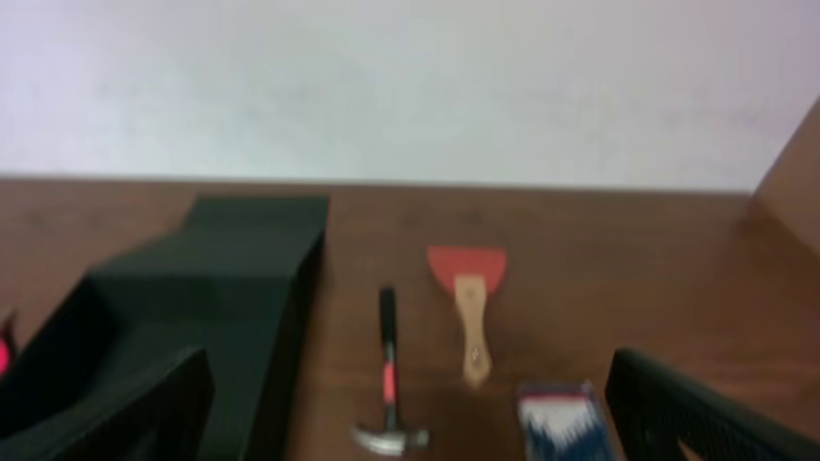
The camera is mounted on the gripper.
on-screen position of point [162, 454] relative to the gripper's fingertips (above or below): below
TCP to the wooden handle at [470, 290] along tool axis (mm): 320
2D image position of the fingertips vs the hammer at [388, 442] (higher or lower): higher
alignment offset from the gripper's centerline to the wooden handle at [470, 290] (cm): 7 right, then 18 down
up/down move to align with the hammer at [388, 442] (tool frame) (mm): 238 down
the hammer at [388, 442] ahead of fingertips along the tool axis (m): 0.17
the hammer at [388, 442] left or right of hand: left
